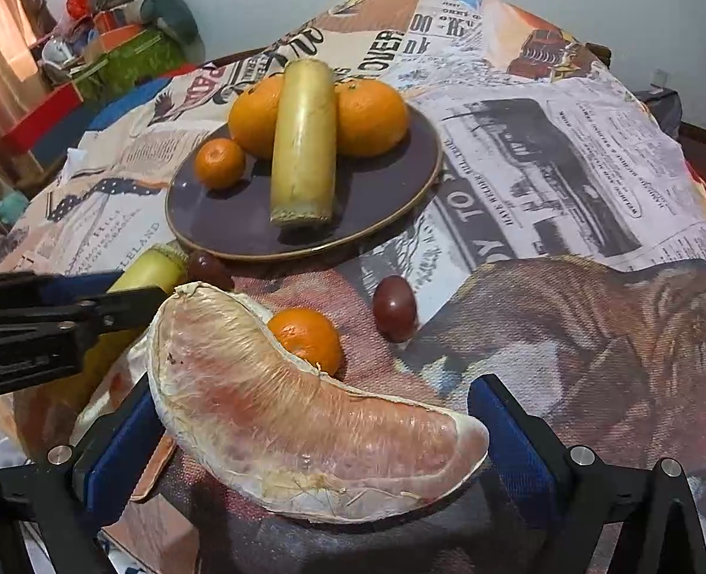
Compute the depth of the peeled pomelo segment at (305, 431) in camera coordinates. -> Looks like 9.0 cm.
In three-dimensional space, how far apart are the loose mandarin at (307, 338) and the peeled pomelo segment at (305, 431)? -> Estimated: 5.4 cm.
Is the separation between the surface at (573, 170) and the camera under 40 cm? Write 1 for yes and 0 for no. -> 1
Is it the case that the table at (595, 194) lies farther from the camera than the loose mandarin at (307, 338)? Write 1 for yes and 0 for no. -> 1
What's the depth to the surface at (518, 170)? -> Roughly 21.8 cm from the viewpoint.
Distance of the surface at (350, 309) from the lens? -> 17.2 cm.
